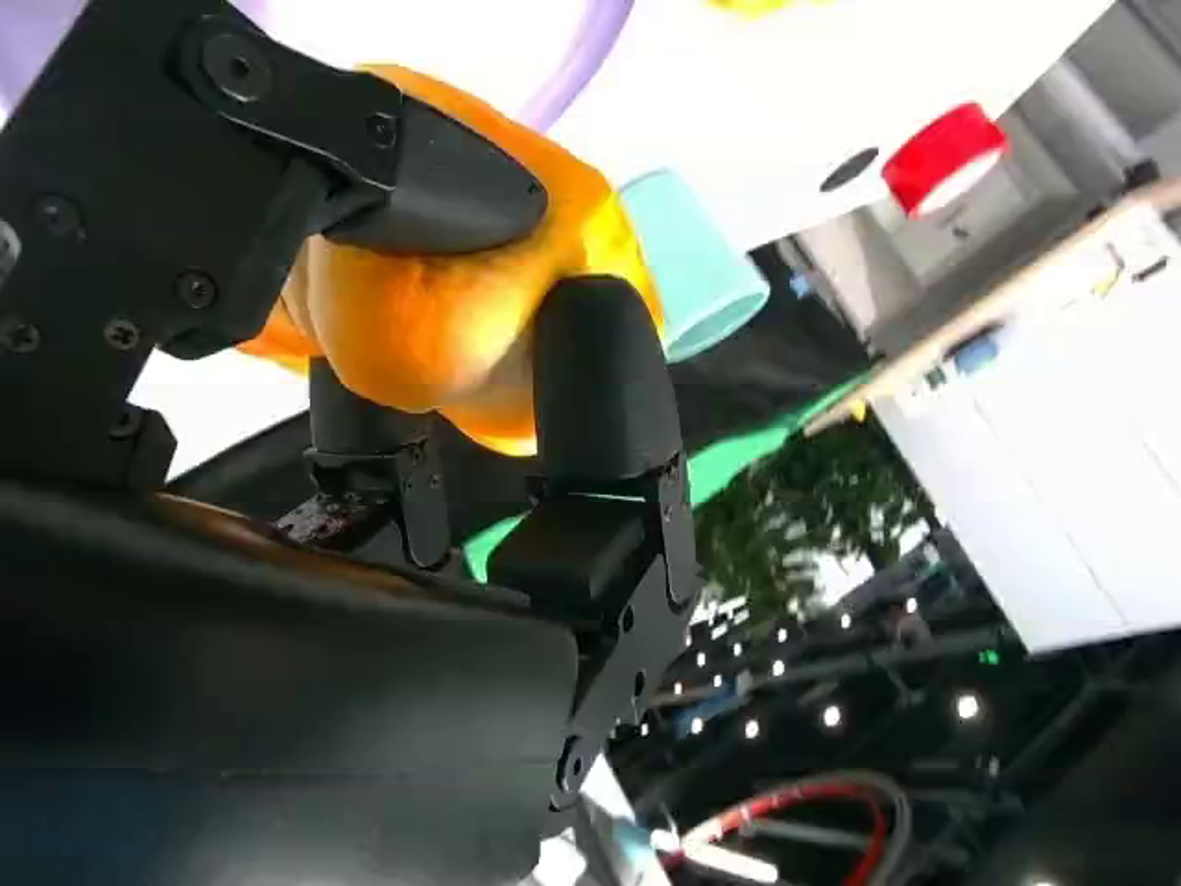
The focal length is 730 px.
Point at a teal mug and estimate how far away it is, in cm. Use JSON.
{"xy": [692, 268], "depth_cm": 41.7}
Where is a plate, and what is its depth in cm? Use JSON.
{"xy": [582, 63], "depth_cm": 27.7}
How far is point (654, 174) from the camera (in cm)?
43.5
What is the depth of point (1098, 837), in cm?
262.1
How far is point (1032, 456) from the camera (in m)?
2.412
